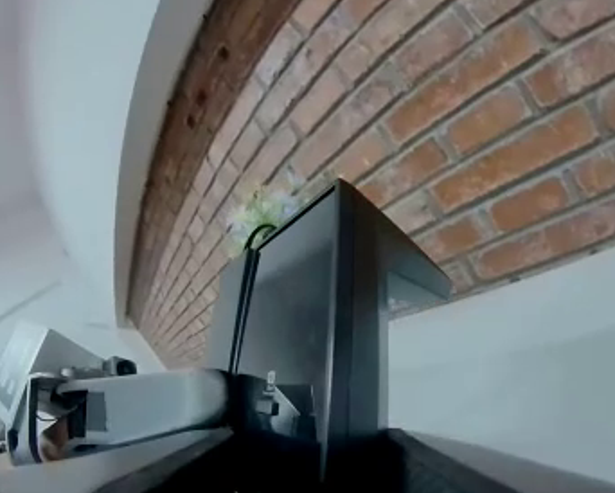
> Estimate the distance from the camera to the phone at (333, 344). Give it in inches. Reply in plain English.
In this image, the depth of the phone at (333, 344) is roughly 3.7 inches.
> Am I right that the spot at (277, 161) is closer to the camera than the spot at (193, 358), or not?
Yes
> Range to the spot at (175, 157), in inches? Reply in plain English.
Judging by eye, the spot at (175, 157) is 29.2 inches from the camera.
